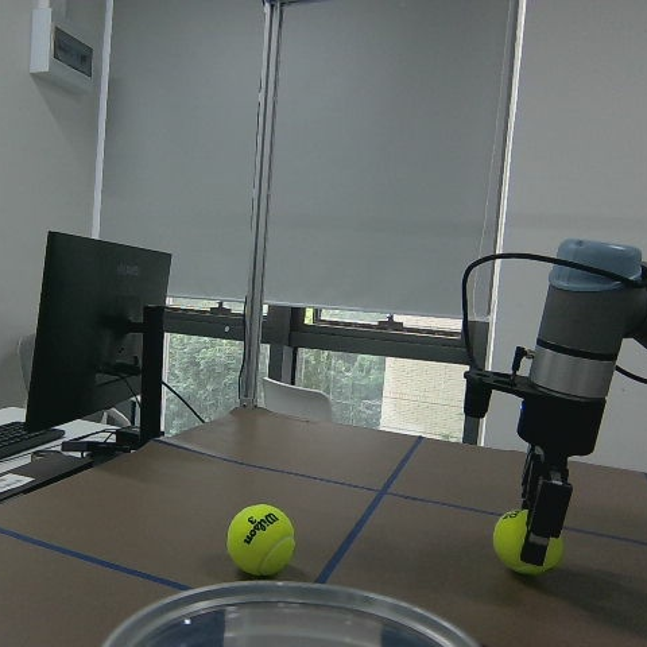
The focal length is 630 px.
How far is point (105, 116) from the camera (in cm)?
285.2
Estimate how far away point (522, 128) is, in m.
2.230
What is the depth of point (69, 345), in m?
1.040
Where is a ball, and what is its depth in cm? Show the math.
Location: (262, 545)
Opposite edges: (260, 504), (260, 574)
Apparent span = 574 − 504 = 70 px
Physical span ≈ 6.6 cm
Depth = focal length × physical span / apparent span = 630 × 6.6 / 70 = 59.4 cm
